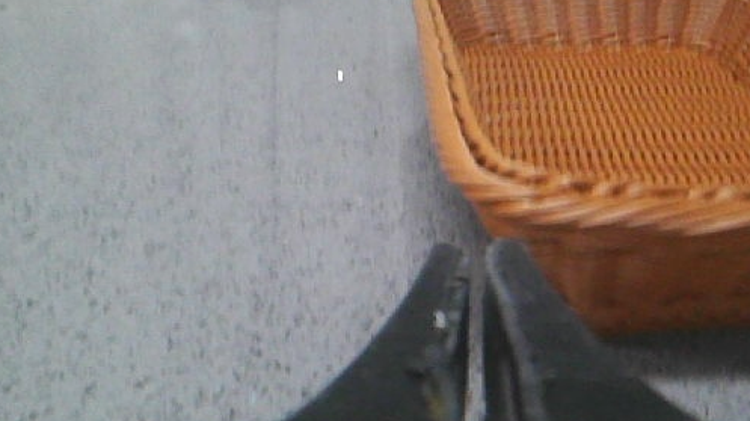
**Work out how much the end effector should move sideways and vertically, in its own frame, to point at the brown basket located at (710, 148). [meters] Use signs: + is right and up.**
0.120, -0.071

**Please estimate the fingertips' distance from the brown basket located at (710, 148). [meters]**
0.279

